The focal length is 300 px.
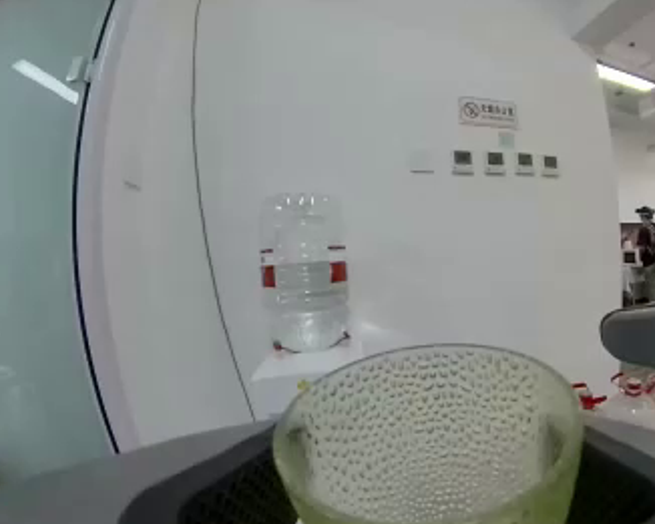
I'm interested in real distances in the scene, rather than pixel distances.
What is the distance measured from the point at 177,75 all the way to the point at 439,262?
123.4cm

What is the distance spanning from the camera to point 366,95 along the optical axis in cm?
105.8

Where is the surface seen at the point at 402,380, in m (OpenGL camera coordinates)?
(0.026, -0.044, -0.104)

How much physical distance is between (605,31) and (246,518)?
1.98 meters

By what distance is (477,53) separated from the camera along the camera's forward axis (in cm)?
102.8

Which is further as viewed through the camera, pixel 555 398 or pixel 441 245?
pixel 441 245

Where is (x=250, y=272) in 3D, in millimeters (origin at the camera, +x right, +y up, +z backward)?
(-267, -34, -1084)

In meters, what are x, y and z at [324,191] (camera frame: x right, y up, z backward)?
(-0.016, 0.245, -1.072)

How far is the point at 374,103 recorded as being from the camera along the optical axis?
1.06 m

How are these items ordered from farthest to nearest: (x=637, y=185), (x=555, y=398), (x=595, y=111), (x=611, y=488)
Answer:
1. (x=637, y=185)
2. (x=595, y=111)
3. (x=555, y=398)
4. (x=611, y=488)

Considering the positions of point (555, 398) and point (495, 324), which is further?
point (495, 324)

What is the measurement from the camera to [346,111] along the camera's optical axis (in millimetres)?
1062

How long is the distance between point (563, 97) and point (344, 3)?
3.488 feet

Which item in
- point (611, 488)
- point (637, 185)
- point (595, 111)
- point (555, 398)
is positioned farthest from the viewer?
point (637, 185)

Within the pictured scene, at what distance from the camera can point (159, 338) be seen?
43.31 inches

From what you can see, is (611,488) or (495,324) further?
(495,324)

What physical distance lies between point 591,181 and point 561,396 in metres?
1.50

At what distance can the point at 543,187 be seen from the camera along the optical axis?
3.351 feet

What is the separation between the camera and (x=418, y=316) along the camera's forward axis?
106.3cm

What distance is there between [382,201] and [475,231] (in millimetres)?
373

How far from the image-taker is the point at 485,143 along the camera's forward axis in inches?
40.74

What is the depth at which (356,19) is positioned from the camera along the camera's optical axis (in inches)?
41.47

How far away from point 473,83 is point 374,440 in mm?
1347
